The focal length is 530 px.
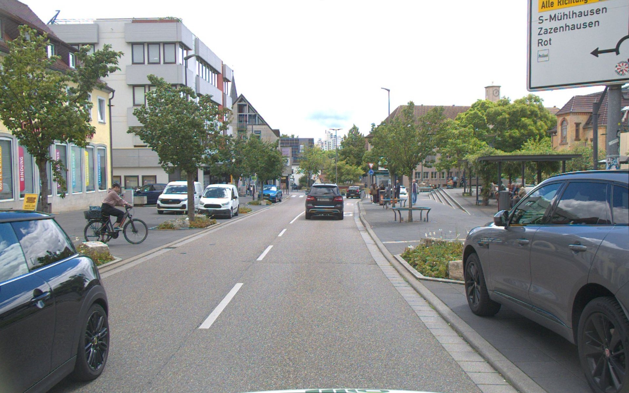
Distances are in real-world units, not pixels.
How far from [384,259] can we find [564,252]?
7.65m

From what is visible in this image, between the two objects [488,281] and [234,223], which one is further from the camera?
[234,223]

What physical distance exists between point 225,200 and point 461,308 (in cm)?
2154

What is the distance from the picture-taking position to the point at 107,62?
10.5m

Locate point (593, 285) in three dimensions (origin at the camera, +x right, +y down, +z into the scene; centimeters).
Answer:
(211, 68, 406)

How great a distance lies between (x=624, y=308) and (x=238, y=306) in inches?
187

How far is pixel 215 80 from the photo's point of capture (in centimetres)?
6255

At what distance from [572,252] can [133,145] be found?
4852 cm

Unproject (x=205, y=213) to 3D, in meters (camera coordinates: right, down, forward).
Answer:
(-4.87, 0.83, 22.51)

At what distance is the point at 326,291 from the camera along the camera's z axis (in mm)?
8213

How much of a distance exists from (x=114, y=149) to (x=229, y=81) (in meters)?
27.6

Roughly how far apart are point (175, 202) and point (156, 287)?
2167cm

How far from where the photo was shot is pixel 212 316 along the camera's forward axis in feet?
21.4

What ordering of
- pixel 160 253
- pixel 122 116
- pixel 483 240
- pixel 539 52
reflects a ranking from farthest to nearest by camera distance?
pixel 122 116, pixel 160 253, pixel 539 52, pixel 483 240

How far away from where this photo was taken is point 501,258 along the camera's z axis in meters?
5.95

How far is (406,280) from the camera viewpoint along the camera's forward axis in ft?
30.7

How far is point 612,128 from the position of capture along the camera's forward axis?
6374 centimetres

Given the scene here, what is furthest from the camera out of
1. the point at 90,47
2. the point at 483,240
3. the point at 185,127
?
the point at 185,127

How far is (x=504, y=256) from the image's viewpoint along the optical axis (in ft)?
18.9

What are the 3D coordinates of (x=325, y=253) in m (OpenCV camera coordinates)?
(0.15, 1.41, 12.99)

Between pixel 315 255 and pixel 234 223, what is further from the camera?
pixel 234 223

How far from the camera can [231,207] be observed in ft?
90.4
